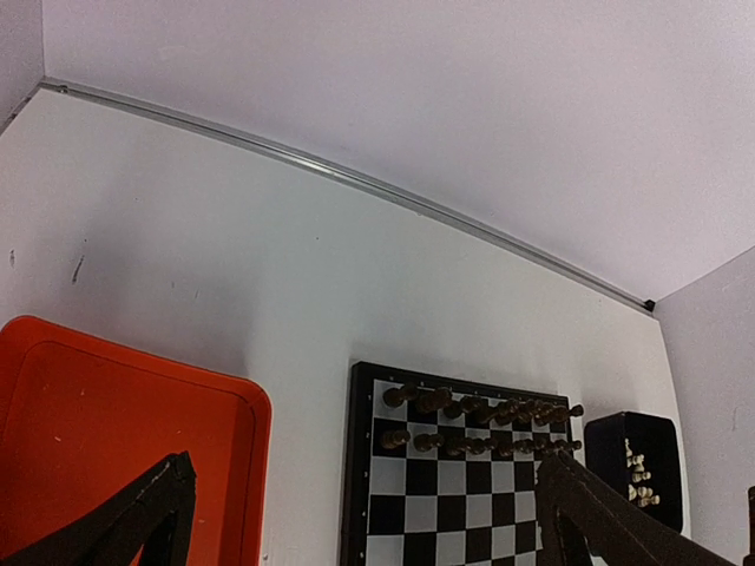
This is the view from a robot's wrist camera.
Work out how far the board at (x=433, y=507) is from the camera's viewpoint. 29.1 centimeters
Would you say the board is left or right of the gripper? Right
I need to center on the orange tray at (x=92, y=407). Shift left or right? Left
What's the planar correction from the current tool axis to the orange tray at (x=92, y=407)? 19.1 centimeters left / 9.2 centimeters down
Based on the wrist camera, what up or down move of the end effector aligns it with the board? 21.1 centimeters down
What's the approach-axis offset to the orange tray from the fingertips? 10.1 centimeters
